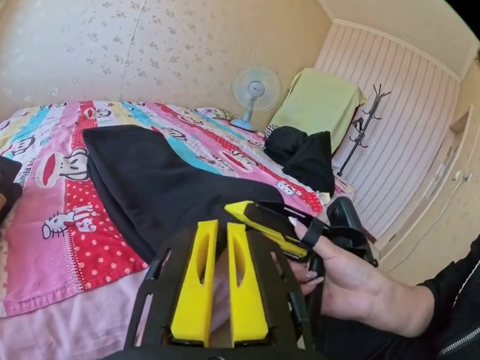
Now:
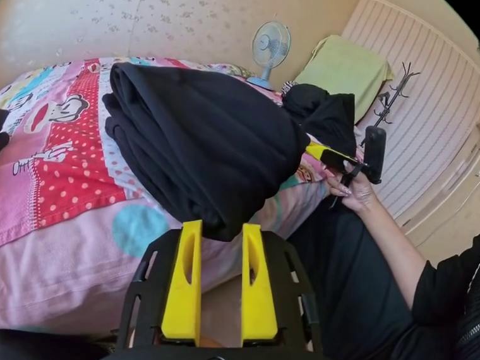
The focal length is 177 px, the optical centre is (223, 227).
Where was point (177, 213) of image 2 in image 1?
hidden
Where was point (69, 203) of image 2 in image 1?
[108, 268]
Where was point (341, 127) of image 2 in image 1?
[319, 166]
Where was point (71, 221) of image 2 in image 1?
[114, 284]
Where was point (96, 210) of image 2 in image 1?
[134, 274]
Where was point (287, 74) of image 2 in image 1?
[266, 113]
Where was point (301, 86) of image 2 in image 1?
[281, 130]
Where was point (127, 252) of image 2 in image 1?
hidden
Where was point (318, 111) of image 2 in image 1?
[297, 154]
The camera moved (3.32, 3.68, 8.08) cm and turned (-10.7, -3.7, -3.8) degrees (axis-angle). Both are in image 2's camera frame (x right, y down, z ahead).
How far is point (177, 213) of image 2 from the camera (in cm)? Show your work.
Same point in image 1: hidden, so can't triangulate
Depth: about 22.4 cm
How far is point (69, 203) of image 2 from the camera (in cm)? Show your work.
Same point in image 1: (108, 268)
Lens distortion: too large to triangulate
Depth: about 17.6 cm
